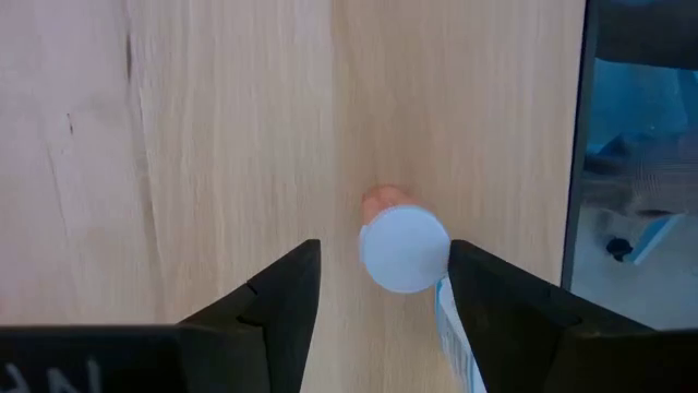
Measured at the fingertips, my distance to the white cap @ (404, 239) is 10 mm.
